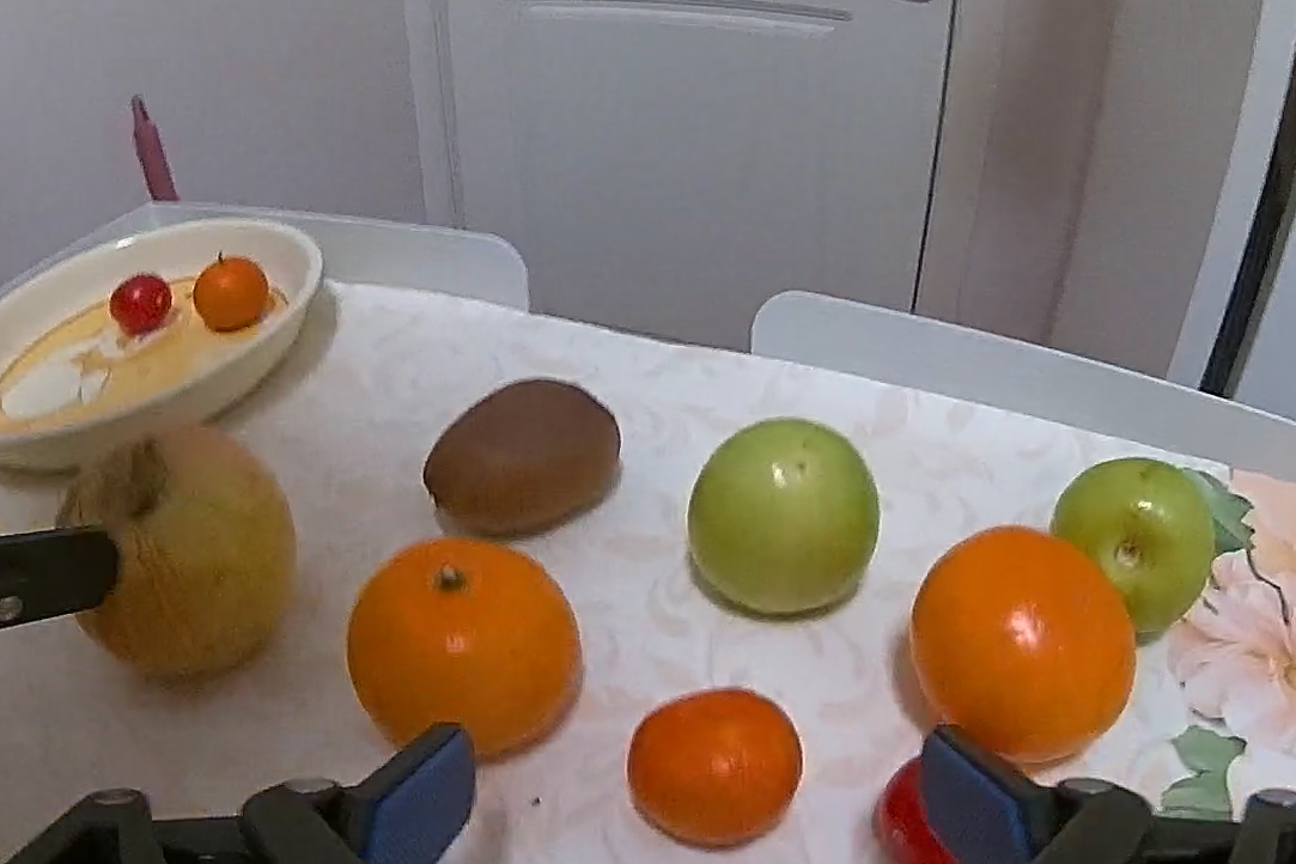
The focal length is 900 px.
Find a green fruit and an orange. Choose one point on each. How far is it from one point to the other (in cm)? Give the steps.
Green fruit: pixel (782, 523), depth ≈ 23.3 cm
Orange: pixel (1021, 631), depth ≈ 19.8 cm
Offset in the image plane ≈ 5.9 cm
Depth offset = 23.3 − 19.8 = 3.5 cm
Distance = √(offset in the image plane² + depth offset²) = √(5.9² + 3.5²) = 6.9 cm
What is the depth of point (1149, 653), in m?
0.248
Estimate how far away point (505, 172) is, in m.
1.330
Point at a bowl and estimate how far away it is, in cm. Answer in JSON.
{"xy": [83, 280], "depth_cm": 38.7}
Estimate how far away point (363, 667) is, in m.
0.203
